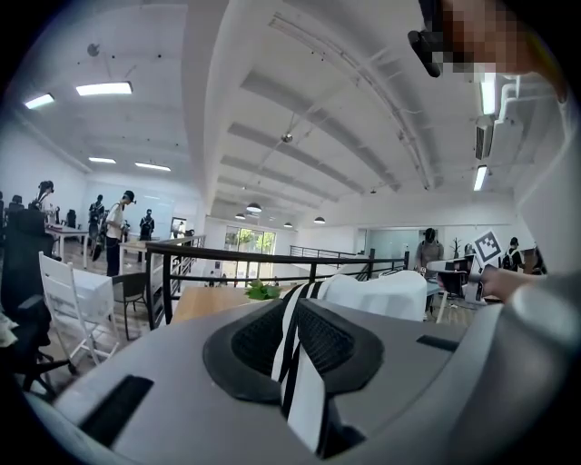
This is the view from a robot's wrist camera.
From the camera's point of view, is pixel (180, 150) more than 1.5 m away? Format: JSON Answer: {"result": true}
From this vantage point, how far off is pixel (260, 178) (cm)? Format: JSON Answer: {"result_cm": 528.1}
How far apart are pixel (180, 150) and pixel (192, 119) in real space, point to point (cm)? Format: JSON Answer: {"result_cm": 413.3}
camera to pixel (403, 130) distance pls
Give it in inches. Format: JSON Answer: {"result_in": 67.7}
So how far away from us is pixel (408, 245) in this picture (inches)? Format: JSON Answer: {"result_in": 164.5}
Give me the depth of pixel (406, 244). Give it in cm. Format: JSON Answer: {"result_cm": 423.1}
